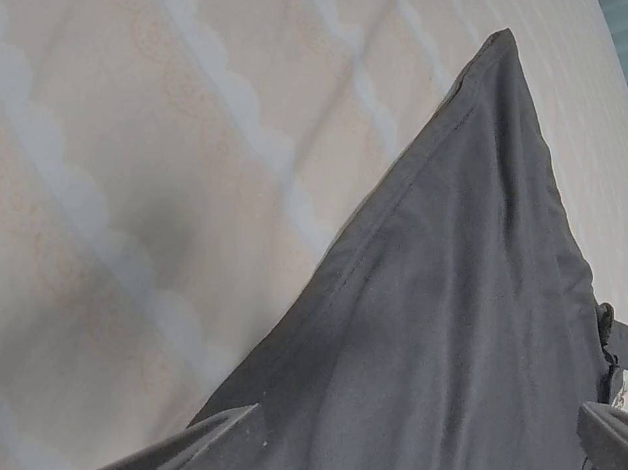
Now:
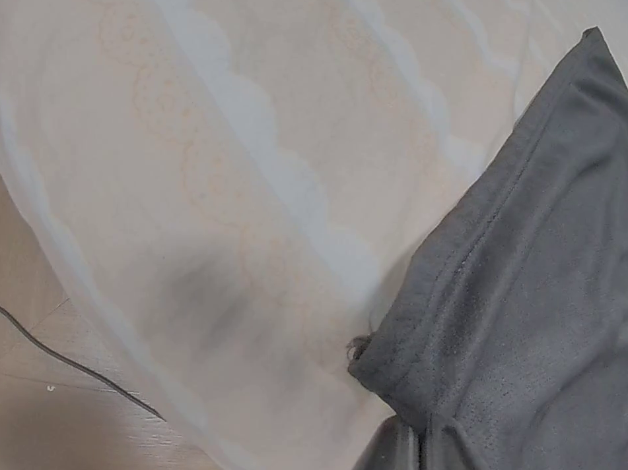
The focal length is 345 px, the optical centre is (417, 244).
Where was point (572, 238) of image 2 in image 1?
[350, 362]
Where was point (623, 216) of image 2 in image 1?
[463, 297]
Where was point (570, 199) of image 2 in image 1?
[357, 312]
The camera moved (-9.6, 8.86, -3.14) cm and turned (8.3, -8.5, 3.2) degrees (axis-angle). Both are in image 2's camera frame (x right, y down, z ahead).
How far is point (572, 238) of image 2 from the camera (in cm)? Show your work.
Match in image 1: (350, 362)
Lens distortion: too large to triangulate
Depth ≈ 19.2 cm
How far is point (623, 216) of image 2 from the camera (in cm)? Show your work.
Match in image 1: (463, 297)
Lens distortion: too large to triangulate
Depth ≈ 24.9 cm
